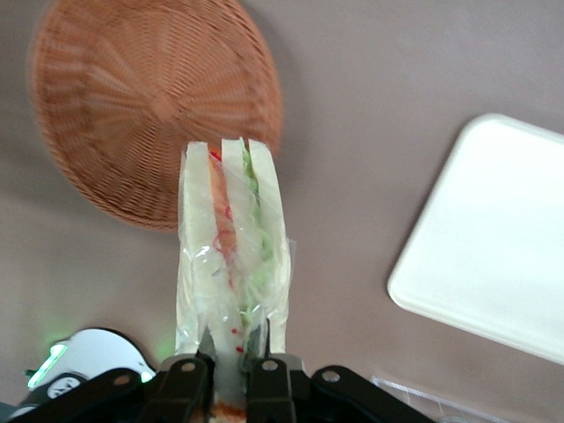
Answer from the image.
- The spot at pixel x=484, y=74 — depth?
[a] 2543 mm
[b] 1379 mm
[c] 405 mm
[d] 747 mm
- [c] 405 mm
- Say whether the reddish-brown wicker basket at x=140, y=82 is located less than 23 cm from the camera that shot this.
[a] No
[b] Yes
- [a] No
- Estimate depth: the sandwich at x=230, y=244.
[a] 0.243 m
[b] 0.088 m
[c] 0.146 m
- [c] 0.146 m
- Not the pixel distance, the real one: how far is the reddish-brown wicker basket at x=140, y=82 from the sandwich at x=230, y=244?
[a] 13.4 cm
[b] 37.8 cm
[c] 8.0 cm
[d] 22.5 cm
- [b] 37.8 cm
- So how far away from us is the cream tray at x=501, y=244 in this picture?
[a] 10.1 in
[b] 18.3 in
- [b] 18.3 in
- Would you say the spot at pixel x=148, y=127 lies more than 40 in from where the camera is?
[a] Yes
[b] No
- [b] No
